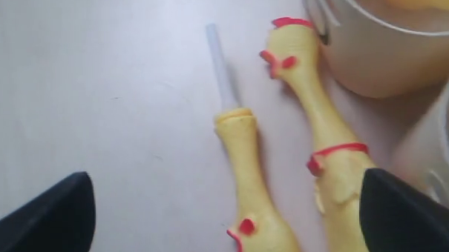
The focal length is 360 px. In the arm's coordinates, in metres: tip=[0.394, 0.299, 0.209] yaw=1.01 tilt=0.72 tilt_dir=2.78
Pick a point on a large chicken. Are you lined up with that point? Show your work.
Large chicken: at (325, 129)
Spot straight below the gripper: (263, 218)
Error right in the image ≈ 0.053 m
Error up in the image ≈ 0.068 m
Image right, in the arm's axes = (cos(yaw), sin(yaw)) = (cos(1.01), sin(1.01)) = (0.532, 0.847)
Image up, in the arm's axes = (-sin(yaw), cos(yaw)) = (-0.847, 0.532)
Move = error right · image right + error up · image up = 0.053 · (0.532, 0.847) + 0.068 · (-0.847, 0.532) = (-0.029, 0.081) m
New position = tip + move = (0.394, 0.299) + (-0.029, 0.081) = (0.365, 0.380) m
Length of the move = √((-0.029)² + 0.081²) = 0.086 m
Lined up (within 0.02 m)? 0.086 ≥ 0.02, so no
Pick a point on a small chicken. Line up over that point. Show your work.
Small chicken: at (258, 210)
Spot straight below the gripper: (263, 218)
Error right in the image ≈ -0.004 m
Error up in the image ≈ 0.006 m
Image right, in the arm's axes = (cos(yaw), sin(yaw)) = (cos(1.01), sin(1.01)) = (0.532, 0.847)
Image up, in the arm's axes = (-sin(yaw), cos(yaw)) = (-0.847, 0.532)
Move = error right · image right + error up · image up = -0.004 · (0.532, 0.847) + 0.006 · (-0.847, 0.532) = (-0.007, 0.000) m
New position = tip + move = (0.394, 0.299) + (-0.007, 0.000) = (0.387, 0.299) m
Length of the move = √((-0.007)² + 0.000²) = 0.007 m
Lined up already (within 0.02 m)? 0.007 < 0.02, so yes
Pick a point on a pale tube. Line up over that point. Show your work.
Pale tube: at (222, 66)
Spot straight below the gripper: (263, 218)
Error right in the image ≈ -0.042 m
Error up in the image ≈ 0.154 m
Image right, in the arm's axes = (cos(yaw), sin(yaw)) = (cos(1.01), sin(1.01)) = (0.532, 0.847)
Image up, in the arm's axes = (-sin(yaw), cos(yaw)) = (-0.847, 0.532)
Move = error right · image right + error up · image up = -0.042 · (0.532, 0.847) + 0.154 · (-0.847, 0.532) = (-0.153, 0.046) m
New position = tip + move = (0.394, 0.299) + (-0.153, 0.046) = (0.241, 0.345) m
Length of the move = √((-0.153)² + 0.046²) = 0.160 m
Lined up already (within 0.02 m)? 0.160 ≥ 0.02, so no
